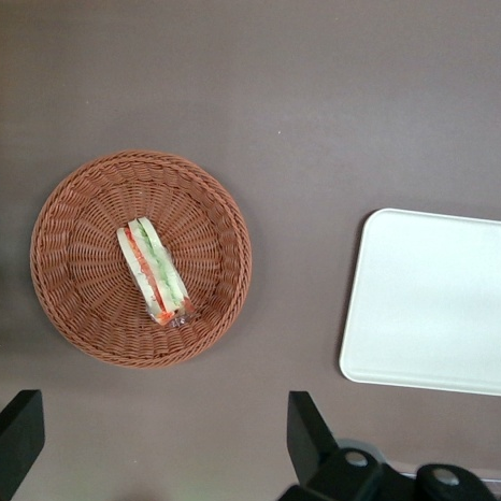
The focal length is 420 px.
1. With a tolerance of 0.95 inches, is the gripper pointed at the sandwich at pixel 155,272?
No
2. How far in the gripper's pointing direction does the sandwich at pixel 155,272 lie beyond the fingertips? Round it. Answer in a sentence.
Counting only the direction the gripper points, the sandwich at pixel 155,272 is ahead of the jaw tips by 14 inches.
